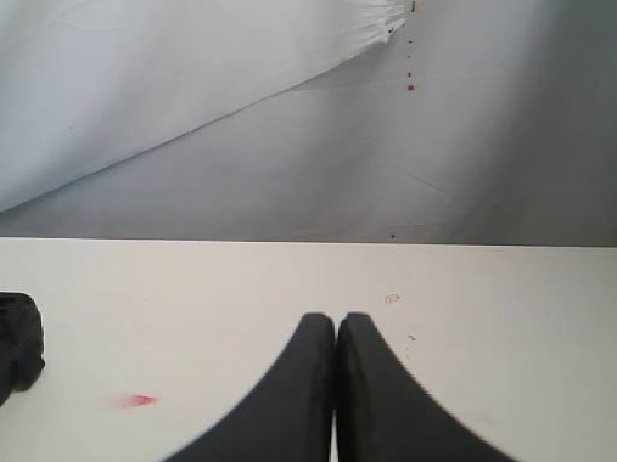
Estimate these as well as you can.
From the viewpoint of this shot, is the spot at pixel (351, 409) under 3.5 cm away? no
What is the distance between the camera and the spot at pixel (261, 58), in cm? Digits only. 90.5
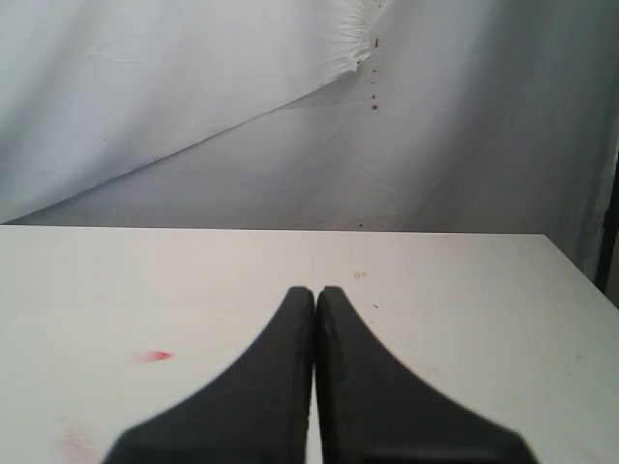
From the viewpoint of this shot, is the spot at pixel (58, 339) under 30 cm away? no
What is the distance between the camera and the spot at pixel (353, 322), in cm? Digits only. 9.6
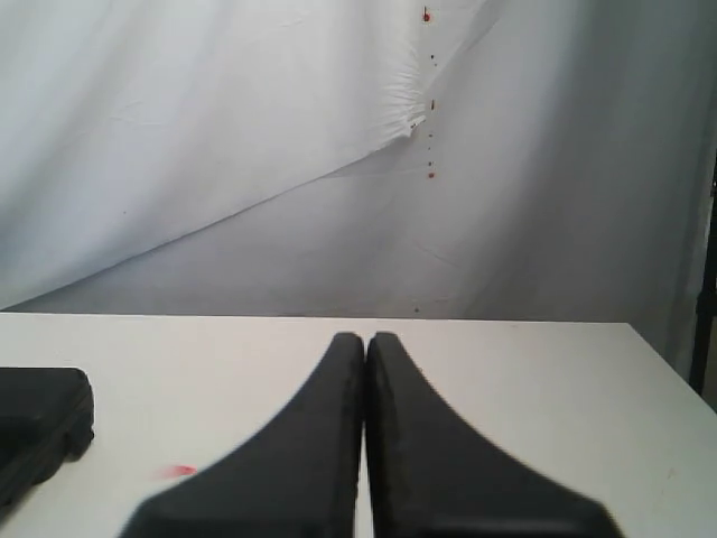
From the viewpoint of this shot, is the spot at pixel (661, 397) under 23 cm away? no
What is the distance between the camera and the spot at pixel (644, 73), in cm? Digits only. 88.8
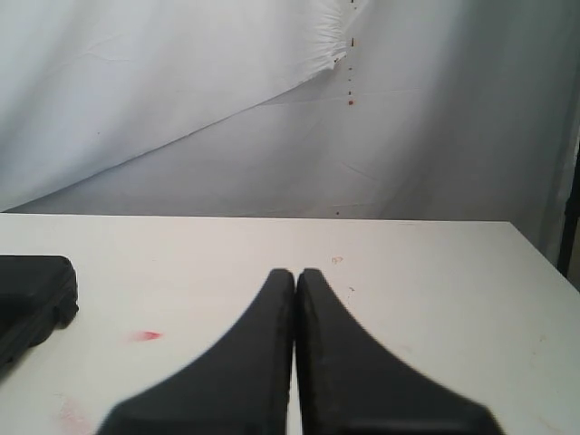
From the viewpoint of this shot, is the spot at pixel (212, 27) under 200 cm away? yes
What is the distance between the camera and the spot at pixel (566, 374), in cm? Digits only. 41.0
